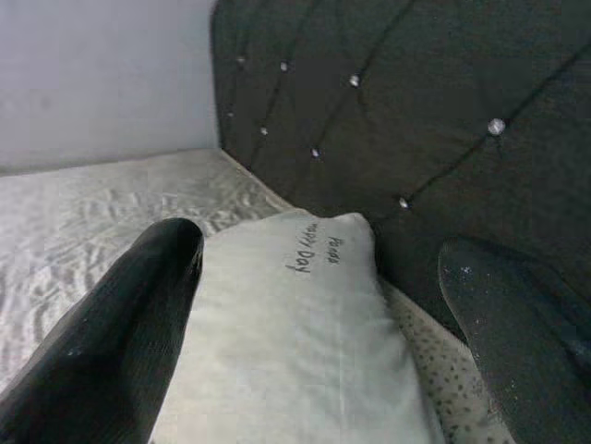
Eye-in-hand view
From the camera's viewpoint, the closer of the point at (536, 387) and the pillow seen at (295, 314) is the point at (536, 387).
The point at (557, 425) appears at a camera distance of 62 mm.
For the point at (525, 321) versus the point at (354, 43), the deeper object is the point at (354, 43).
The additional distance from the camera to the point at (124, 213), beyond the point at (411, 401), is 600 mm.
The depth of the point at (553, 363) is 61 mm.
